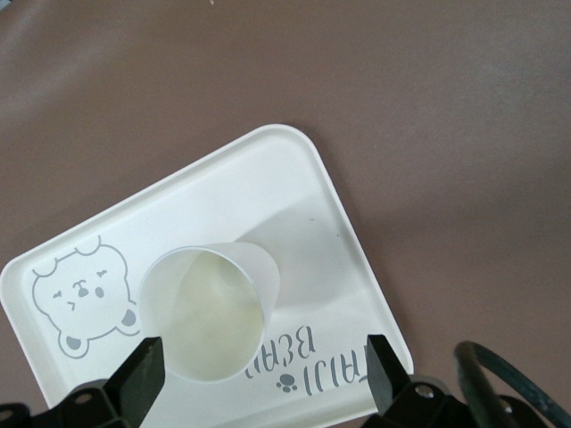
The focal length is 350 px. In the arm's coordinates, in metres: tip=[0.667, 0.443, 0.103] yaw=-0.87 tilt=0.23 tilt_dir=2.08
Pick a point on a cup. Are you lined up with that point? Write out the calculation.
Cup: at (210, 308)
Going straight down, the gripper lands at: (301, 284)
Offset right in the picture ≈ -0.069 m
Offset up in the picture ≈ -0.018 m
Picture right, in the arm's axes = (cos(yaw), sin(yaw)) = (cos(-0.87), sin(-0.87)) = (0.645, -0.764)
Picture up, in the arm's axes = (-sin(yaw), cos(yaw)) = (0.764, 0.645)
Move = offset right × picture right + offset up × picture up = -0.069 × (0.645, -0.764) + (-0.018) × (0.764, 0.645) = (-0.058, 0.041) m
Target = tip + move = (0.667, 0.443) + (-0.058, 0.041) = (0.609, 0.484) m
Length of the move = √((-0.058)² + 0.041²) = 0.071 m
Lined up (within 0.02 m)? 0.071 ≥ 0.02, so no
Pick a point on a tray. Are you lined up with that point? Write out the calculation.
Tray: at (294, 178)
Going straight down, the gripper lands at: (301, 284)
Offset right in the picture ≈ -0.005 m
Offset up in the picture ≈ 0.080 m
Picture right, in the arm's axes = (cos(yaw), sin(yaw)) = (cos(-0.87), sin(-0.87)) = (0.645, -0.764)
Picture up, in the arm's axes = (-sin(yaw), cos(yaw)) = (0.764, 0.645)
Move = offset right × picture right + offset up × picture up = -0.005 × (0.645, -0.764) + 0.080 × (0.764, 0.645) = (0.058, 0.055) m
Target = tip + move = (0.667, 0.443) + (0.058, 0.055) = (0.725, 0.498) m
Length of the move = √(0.058² + 0.055²) = 0.080 m
Lined up (within 0.02 m)? 0.080 ≥ 0.02, so no
